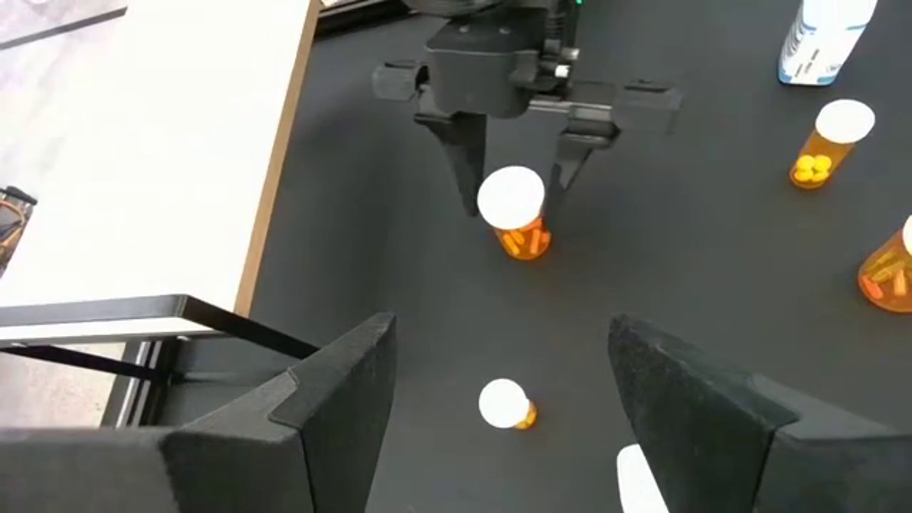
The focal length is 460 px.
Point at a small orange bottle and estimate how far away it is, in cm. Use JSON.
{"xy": [510, 193], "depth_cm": 30.9}
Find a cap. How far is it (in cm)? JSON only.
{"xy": [502, 399], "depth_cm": 26.4}
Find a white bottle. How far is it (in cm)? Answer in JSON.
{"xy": [831, 22], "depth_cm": 29.8}
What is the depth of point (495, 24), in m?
0.216
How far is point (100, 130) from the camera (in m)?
0.336
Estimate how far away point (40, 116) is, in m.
2.407
